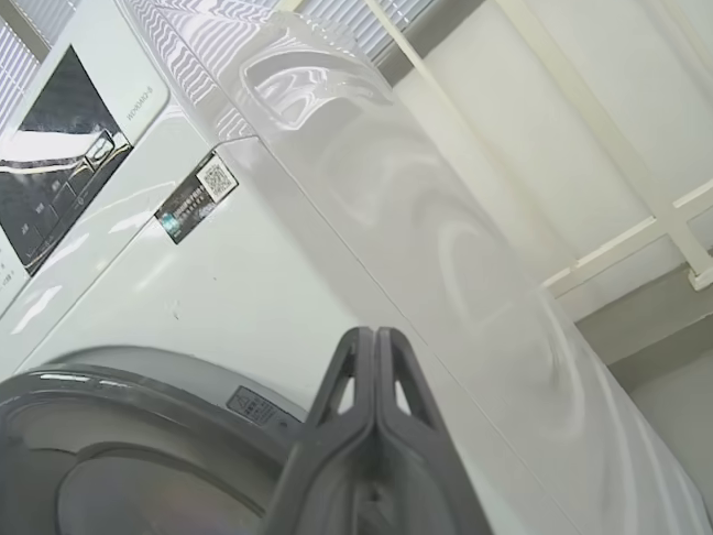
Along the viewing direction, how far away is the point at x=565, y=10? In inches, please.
39.6
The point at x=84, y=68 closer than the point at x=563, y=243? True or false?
True
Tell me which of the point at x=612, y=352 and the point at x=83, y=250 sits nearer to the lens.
point at x=83, y=250
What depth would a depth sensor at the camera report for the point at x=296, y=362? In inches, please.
13.9
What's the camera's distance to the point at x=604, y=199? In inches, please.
42.4
